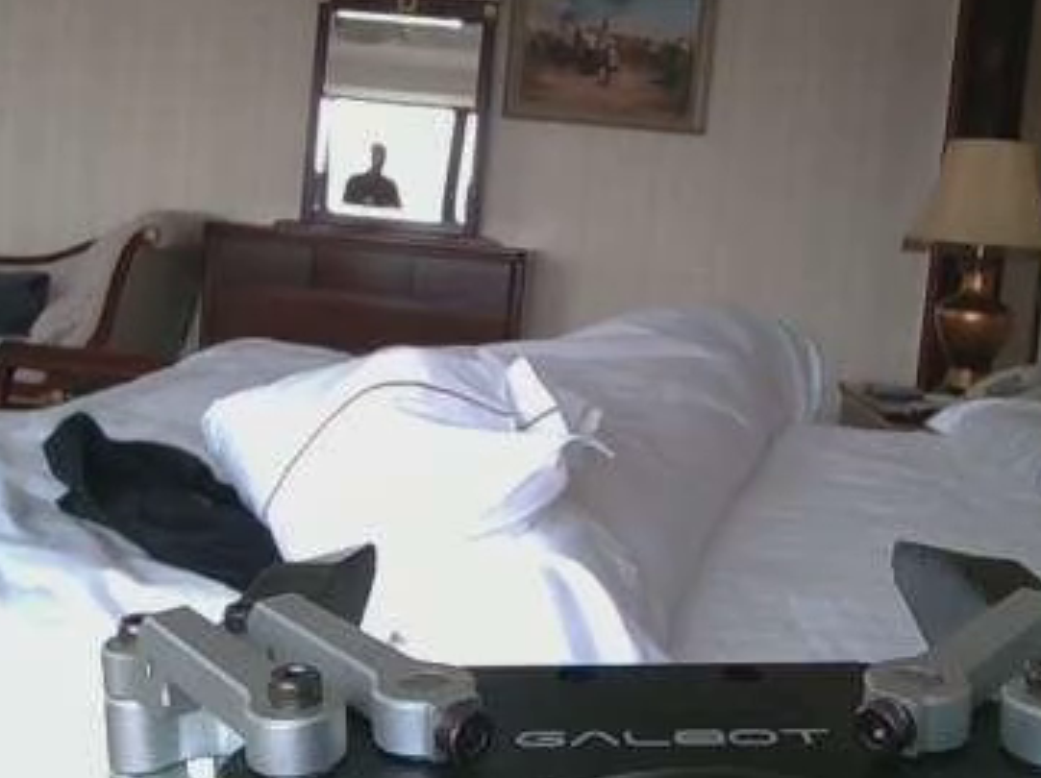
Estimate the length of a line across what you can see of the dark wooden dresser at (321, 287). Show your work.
Actual size ≈ 114.1 cm
Opposite edges: (206, 282), (523, 296)
Apparent size = √((523 - 206)² + (296 - 282)²) = 317 px
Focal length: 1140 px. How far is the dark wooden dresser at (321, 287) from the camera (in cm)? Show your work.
Depth = focal length · actual size / apparent size = 1140 · 114.1 / 317 = 410.3 cm
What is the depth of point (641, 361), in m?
1.845
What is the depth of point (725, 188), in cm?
449.1
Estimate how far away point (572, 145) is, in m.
4.498
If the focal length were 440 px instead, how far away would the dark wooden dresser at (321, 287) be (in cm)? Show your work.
Depth = focal length · actual size / apparent size = 440 · 114.1 / 317 = 158.4 cm
